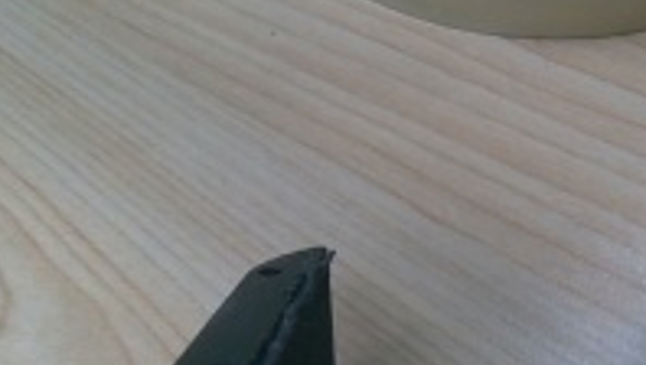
**Question:** I'd like to know which is nearer the camera: point (422, 4) or point (246, 236). Format: JSON
**Answer:** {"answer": "point (246, 236)"}

**Question:** Camera distance of point (37, 125), in mm? Roughly is fine. Format: JSON
**Answer:** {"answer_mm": 147}

**Question:** From where this photo was taken, how far away is point (92, 131), in mm? Roughly is fine. Format: JSON
**Answer:** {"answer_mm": 144}

**Question:** Find the depth of point (135, 193). (Unit: mm) Roughly is fine. Format: JSON
**Answer:** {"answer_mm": 133}

